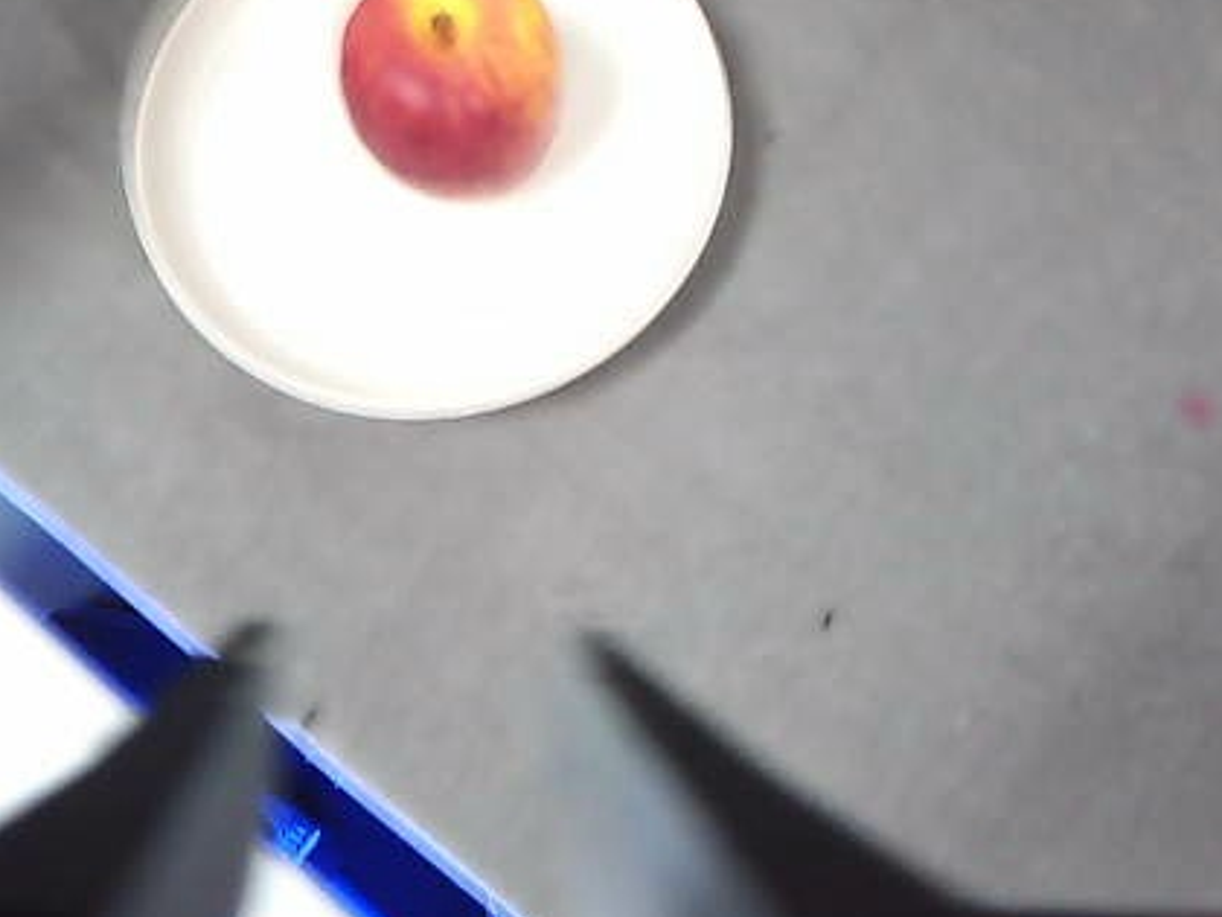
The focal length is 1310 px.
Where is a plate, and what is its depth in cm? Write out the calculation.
Pixel: (385, 298)
Edge pixels: (123, 133), (728, 133)
Size in pixels = 728 - 123 = 605 px
True size ≈ 20.4 cm
Depth = focal length · true size / size in pixels = 1310 · 20.4 / 605 = 44.2 cm
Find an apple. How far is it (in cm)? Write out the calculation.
Pixel: (449, 42)
Edge pixels: (341, 77), (557, 77)
Size in pixels = 557 - 341 = 216 px
True size ≈ 6.7 cm
Depth = focal length · true size / size in pixels = 1310 · 6.7 / 216 = 40.6 cm
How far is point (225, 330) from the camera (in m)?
0.434
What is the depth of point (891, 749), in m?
0.394
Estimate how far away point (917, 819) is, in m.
0.388
